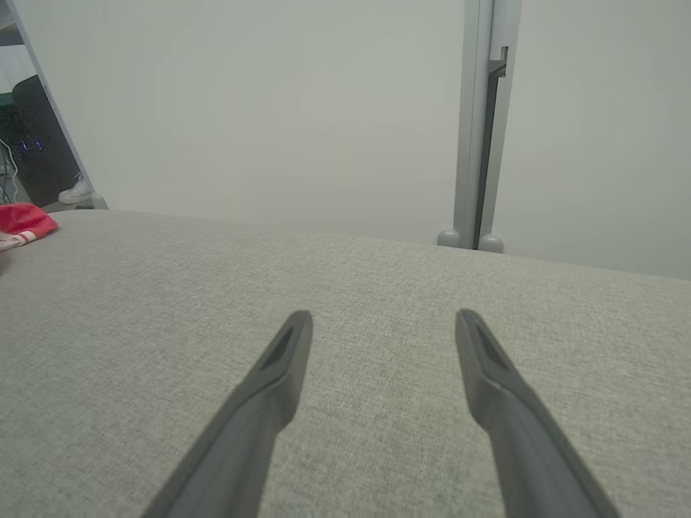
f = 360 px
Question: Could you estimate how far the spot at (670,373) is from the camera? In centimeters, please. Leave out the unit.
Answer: 13.9

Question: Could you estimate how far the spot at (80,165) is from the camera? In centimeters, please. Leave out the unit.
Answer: 99.1

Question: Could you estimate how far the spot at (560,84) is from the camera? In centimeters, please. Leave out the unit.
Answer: 44.3

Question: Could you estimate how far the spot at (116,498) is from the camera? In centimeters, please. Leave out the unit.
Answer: 11.8

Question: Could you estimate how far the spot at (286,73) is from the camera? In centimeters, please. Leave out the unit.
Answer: 61.4

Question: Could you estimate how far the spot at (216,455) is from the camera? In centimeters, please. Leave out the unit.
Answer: 6.0

